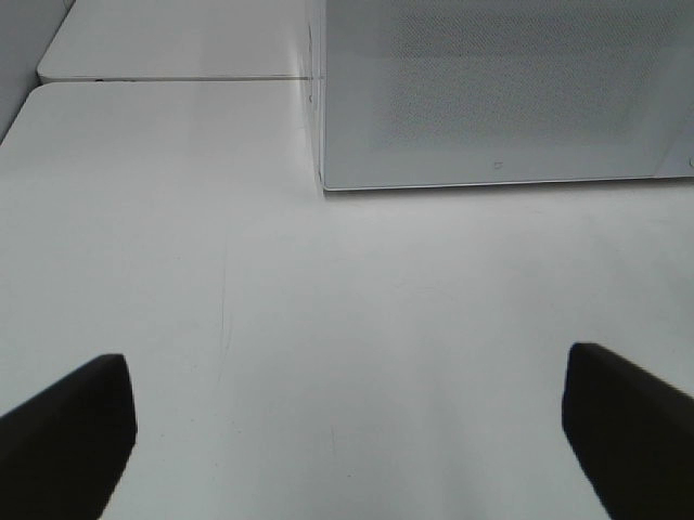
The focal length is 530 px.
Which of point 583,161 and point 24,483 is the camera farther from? Probably point 583,161.
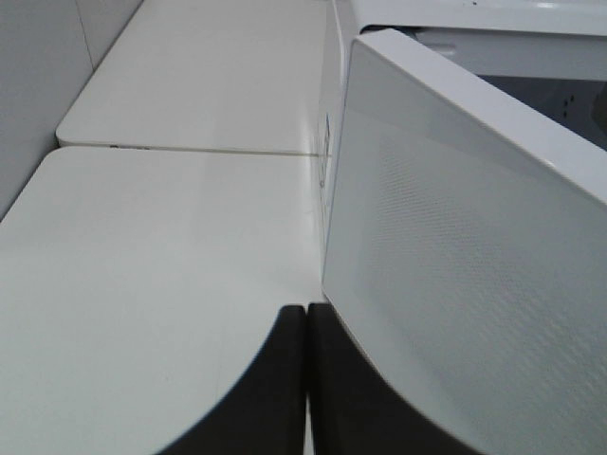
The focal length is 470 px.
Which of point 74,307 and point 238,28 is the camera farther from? Probably point 238,28.
